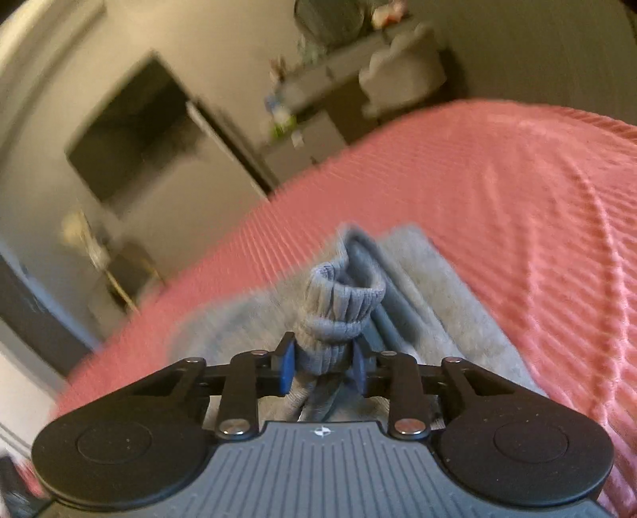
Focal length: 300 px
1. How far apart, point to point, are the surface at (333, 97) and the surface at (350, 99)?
0.09 m
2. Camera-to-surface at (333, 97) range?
1.33 m
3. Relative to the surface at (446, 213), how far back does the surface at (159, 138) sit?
1.23 m
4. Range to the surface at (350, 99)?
1.34 m
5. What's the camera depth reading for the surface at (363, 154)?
0.57 m
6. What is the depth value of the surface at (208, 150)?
1.70 m
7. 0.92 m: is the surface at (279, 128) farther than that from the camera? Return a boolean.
true
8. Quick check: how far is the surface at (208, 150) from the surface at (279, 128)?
0.52 m
